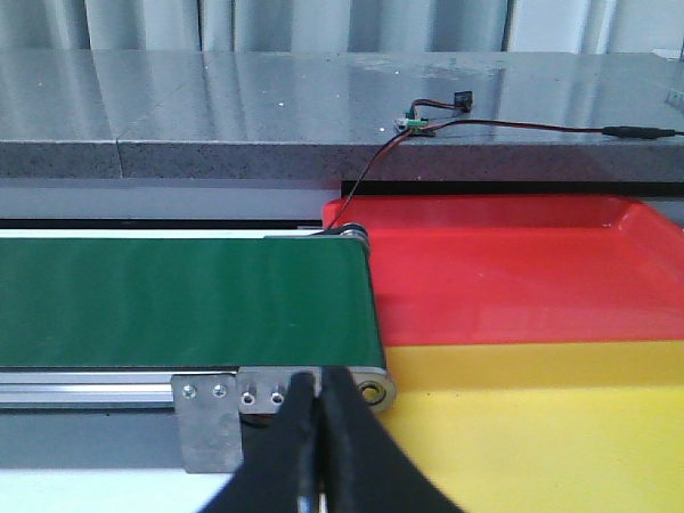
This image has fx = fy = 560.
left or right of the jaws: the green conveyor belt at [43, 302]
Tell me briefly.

Should be left.

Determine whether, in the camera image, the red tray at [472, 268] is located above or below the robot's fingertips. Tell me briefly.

The red tray at [472, 268] appears above the robot's fingertips in the camera image.

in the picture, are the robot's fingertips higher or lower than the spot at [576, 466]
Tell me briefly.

In the picture, the robot's fingertips appear higher than the spot at [576, 466].

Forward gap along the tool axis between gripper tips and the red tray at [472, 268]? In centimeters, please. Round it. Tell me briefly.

38 cm or so.

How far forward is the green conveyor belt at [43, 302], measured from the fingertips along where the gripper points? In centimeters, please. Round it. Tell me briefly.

Estimated 21 cm.

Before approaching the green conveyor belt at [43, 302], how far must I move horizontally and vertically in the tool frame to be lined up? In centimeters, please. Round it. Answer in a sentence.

Shift 17 cm left and 7 cm down.

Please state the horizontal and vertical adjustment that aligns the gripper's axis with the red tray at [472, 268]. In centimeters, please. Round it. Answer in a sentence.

Shift 14 cm right and 12 cm down.

